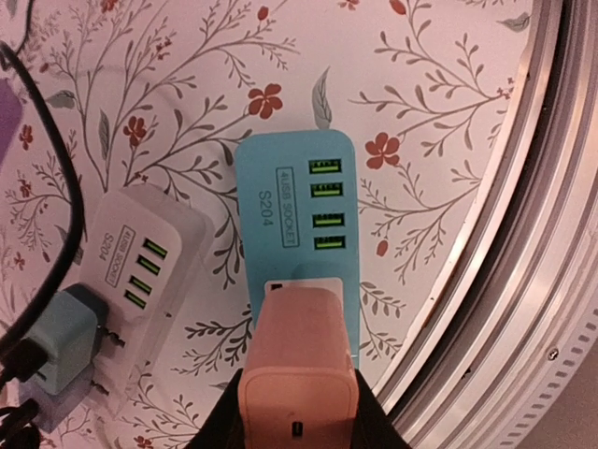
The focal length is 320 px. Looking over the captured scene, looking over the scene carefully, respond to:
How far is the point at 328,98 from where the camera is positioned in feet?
0.484

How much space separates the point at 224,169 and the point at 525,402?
27.4 centimetres

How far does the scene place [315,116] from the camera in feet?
0.490

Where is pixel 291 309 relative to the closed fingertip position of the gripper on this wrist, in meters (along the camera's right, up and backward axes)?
(-0.002, 0.026, -0.001)

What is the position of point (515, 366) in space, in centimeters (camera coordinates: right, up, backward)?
(15.4, -10.3, -17.1)

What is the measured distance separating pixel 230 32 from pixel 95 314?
0.517 feet

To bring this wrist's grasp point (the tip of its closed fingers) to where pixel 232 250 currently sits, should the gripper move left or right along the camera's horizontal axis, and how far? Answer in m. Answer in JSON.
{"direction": "left", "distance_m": 0.034}

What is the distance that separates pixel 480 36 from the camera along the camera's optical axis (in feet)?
0.443

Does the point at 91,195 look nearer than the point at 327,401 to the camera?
No

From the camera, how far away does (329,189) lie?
126mm

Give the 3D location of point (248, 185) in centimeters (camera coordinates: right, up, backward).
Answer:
(-1.9, 1.4, -12.7)

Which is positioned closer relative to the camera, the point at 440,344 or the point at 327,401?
the point at 327,401

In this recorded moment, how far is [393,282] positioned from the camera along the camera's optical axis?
164 mm

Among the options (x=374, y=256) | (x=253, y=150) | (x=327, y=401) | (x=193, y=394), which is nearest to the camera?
(x=327, y=401)

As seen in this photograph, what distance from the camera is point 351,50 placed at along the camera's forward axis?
142 mm

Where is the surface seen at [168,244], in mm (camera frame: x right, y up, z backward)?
(-57, -11, -134)

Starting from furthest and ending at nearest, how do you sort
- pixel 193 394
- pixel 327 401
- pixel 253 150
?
pixel 193 394, pixel 253 150, pixel 327 401

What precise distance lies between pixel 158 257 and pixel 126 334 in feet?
0.170

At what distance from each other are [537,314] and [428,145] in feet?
0.453

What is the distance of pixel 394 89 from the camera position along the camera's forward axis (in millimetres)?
145

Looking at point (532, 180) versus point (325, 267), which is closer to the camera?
point (325, 267)

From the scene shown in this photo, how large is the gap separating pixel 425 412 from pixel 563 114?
217 mm

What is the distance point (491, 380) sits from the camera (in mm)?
174

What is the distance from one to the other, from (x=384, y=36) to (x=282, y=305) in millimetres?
136

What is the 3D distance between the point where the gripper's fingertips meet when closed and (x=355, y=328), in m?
0.052

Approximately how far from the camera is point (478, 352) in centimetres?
17.1

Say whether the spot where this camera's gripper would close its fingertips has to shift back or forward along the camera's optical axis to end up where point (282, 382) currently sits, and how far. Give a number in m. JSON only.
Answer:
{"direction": "back", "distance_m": 0.028}
